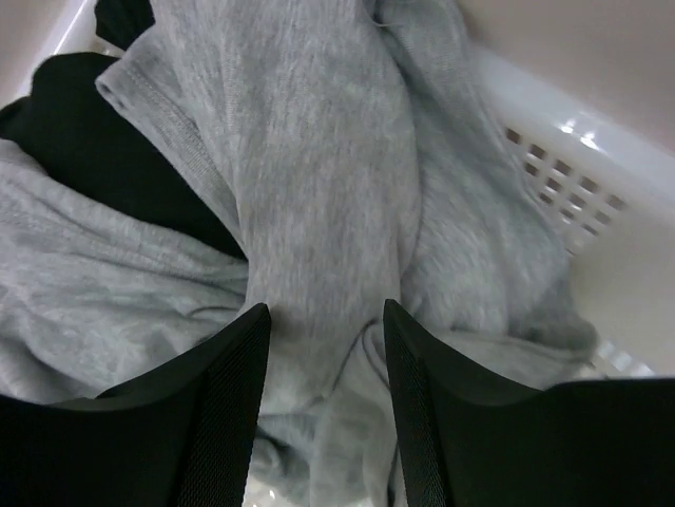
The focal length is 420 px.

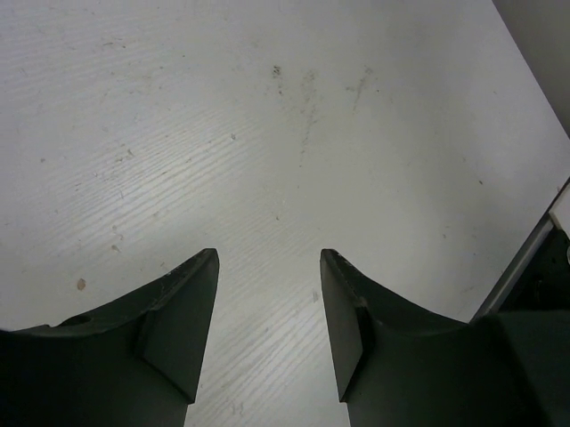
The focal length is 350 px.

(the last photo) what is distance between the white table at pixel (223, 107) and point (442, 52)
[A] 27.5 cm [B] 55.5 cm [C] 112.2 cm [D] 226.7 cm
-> [A] 27.5 cm
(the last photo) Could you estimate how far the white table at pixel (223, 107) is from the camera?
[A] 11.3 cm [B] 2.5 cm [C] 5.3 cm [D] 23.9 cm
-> [D] 23.9 cm
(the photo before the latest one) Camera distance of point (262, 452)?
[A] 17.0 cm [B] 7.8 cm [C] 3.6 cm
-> [A] 17.0 cm
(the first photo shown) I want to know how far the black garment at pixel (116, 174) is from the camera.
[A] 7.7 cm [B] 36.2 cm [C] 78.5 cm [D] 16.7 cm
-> [D] 16.7 cm
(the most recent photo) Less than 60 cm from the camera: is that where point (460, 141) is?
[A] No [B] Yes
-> [B] Yes
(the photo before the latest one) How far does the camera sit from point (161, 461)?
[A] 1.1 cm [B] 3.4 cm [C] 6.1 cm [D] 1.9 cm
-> [C] 6.1 cm
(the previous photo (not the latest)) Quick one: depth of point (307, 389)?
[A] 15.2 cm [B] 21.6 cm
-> [A] 15.2 cm
